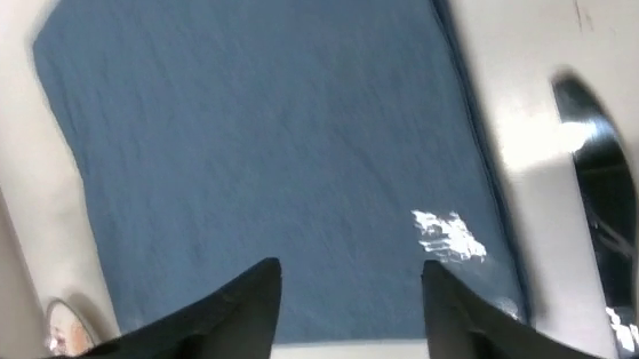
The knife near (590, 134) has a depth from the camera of 7.5 inches.
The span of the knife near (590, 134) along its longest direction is 4.2 inches.
